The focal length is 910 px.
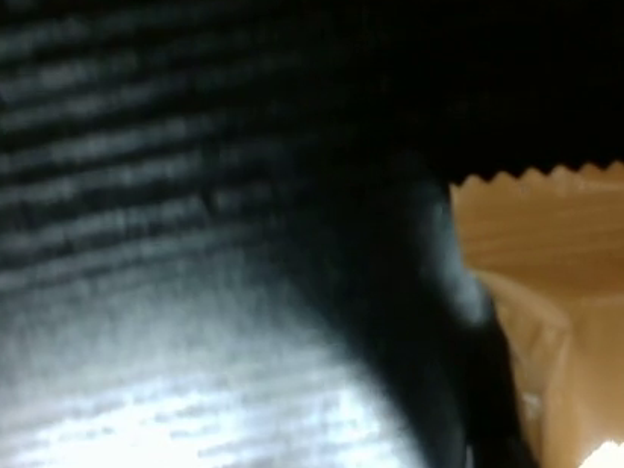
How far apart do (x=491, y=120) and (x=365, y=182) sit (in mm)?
16

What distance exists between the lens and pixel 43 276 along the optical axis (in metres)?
0.110

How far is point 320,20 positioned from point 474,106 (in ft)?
0.065

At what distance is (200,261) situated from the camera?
0.361 ft

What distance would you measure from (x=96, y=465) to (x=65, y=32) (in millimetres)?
56

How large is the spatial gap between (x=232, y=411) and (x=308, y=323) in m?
0.016

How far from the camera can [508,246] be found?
10.1 centimetres

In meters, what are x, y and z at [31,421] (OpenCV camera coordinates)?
(-0.036, 0.024, 0.118)

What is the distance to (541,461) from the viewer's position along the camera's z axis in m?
0.102

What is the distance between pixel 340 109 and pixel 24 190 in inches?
1.44

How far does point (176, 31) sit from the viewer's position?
100 millimetres

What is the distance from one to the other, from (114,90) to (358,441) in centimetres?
5.4

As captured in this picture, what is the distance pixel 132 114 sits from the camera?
4.05 inches

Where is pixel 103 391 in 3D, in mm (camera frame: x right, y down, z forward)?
(-26, 20, 116)

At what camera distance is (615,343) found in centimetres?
9.8

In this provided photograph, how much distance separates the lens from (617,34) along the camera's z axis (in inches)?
3.95

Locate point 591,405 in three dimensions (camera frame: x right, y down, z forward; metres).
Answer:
(0.031, 0.019, 0.100)

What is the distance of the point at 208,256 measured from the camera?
110mm
